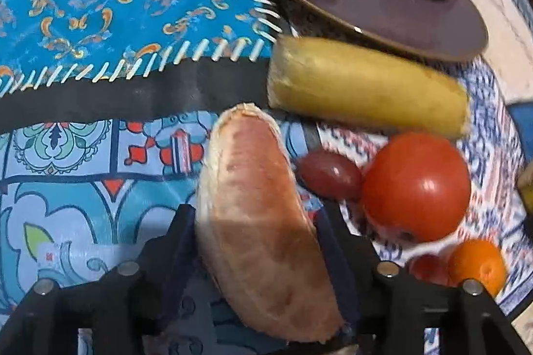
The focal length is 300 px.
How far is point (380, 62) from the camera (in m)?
0.129
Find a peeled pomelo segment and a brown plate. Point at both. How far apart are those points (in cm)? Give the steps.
Peeled pomelo segment: pixel (259, 249), depth ≈ 9.9 cm
Brown plate: pixel (373, 4), depth ≈ 18.7 cm
Offset across the image ≈ 15.6 cm
Depth offset = 18.7 - 9.9 = 8.8 cm
Distance = √(offset across the image² + depth offset²) = √(15.6² + 8.8²) = 17.9 cm
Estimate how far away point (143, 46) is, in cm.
15.3
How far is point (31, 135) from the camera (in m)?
0.120
